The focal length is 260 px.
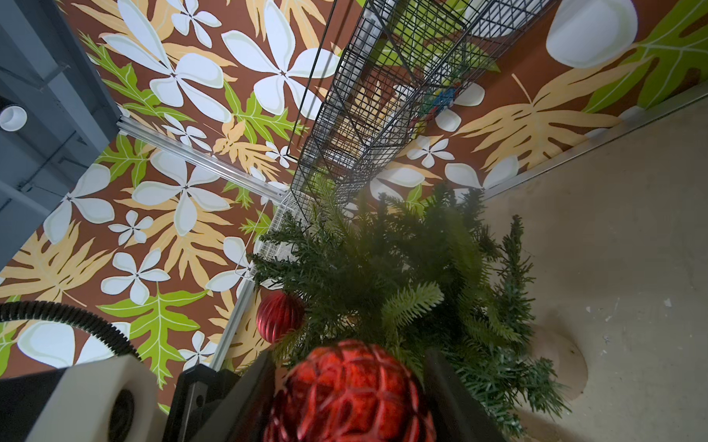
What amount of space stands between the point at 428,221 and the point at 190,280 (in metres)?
0.752

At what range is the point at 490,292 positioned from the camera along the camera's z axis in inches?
8.85

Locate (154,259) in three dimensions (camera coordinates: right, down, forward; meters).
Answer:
(-0.568, 0.101, 0.725)

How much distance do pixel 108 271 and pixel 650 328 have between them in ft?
3.426

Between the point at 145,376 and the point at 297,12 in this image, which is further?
the point at 297,12

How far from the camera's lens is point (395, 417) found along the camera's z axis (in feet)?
0.232

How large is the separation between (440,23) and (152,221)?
85.1 cm

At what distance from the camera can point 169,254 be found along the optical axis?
742mm

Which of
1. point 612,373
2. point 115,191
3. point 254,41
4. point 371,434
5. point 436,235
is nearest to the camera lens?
point 371,434

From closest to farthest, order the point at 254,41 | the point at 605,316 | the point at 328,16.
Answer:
the point at 605,316
the point at 328,16
the point at 254,41

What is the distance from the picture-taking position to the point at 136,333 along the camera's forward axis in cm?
66.2

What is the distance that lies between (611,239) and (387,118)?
38.2cm

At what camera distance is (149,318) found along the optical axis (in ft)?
2.235

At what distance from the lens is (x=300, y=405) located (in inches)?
2.89

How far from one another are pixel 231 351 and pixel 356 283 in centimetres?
67.2

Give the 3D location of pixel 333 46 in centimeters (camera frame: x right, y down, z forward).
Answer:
(-3.4, -26.8, 42.4)

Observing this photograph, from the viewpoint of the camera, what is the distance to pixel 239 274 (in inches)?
31.78

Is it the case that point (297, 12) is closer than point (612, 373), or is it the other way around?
point (612, 373)

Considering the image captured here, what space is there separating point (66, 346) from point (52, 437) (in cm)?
82.2

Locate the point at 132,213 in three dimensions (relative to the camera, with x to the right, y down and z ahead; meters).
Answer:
(-0.643, -0.022, 0.734)

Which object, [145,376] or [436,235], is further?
[436,235]

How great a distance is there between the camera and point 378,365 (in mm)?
79

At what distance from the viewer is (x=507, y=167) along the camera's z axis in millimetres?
556
